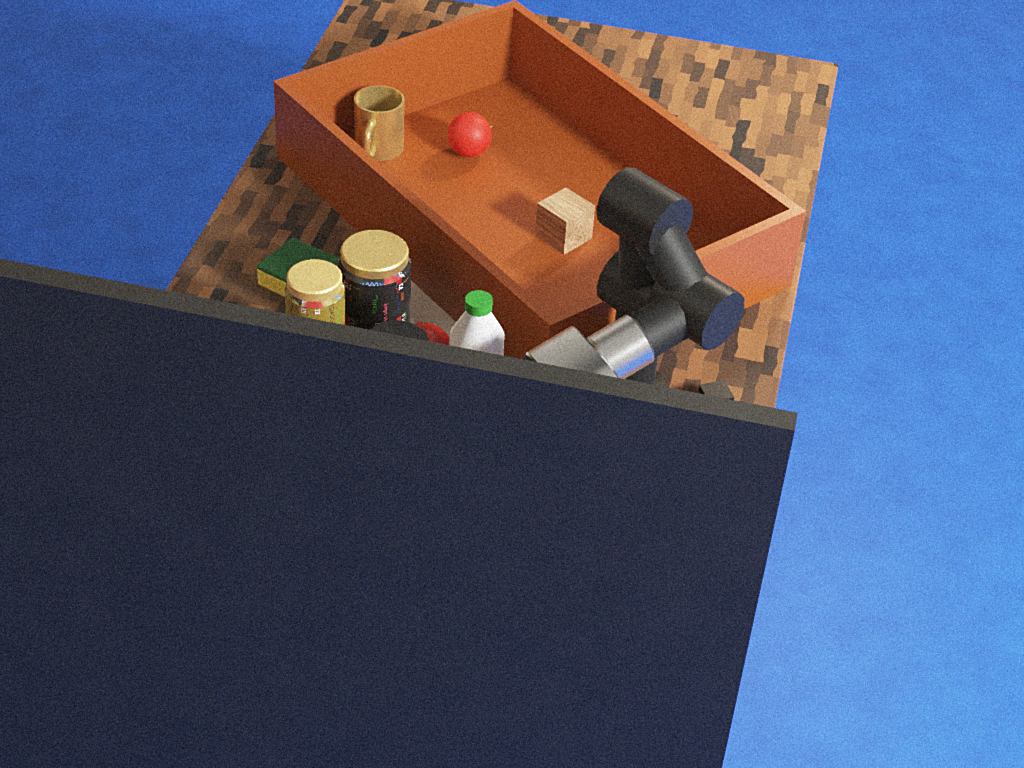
Nearer to camera: the jar at pixel [375, 278], or the mug at pixel [379, 121]?
the jar
Nearer to camera: pixel [561, 126], or pixel [78, 130]?
pixel [561, 126]
Nearer to camera: pixel [475, 157], or pixel [519, 355]?
pixel [519, 355]
Nearer to camera: pixel [285, 268], or pixel [814, 230]?
pixel [285, 268]
Along the viewing direction, how far away is the block at pixel [564, 220]?
2.27 meters
